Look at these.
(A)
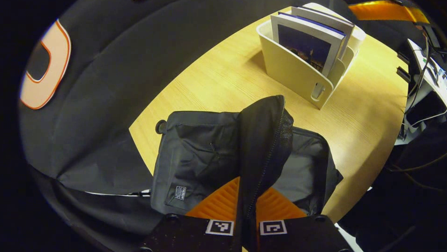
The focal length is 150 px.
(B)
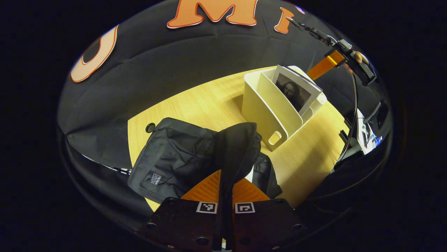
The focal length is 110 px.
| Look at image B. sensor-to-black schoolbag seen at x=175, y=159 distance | 31.6 cm |
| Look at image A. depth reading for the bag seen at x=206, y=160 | 34.0 cm |
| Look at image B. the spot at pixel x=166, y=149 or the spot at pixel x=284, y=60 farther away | the spot at pixel x=284, y=60 |
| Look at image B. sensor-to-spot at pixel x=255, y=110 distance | 34.5 cm |
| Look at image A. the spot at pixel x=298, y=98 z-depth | 39.5 cm |
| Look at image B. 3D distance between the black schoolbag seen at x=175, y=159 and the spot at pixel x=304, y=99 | 49.5 cm |
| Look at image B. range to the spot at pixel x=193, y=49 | 33.5 cm |
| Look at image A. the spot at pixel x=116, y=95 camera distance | 41.3 cm |
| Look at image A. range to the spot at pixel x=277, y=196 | 9.9 cm |
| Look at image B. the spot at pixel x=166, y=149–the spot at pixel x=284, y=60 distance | 91.6 cm |
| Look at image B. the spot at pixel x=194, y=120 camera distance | 46.4 cm |
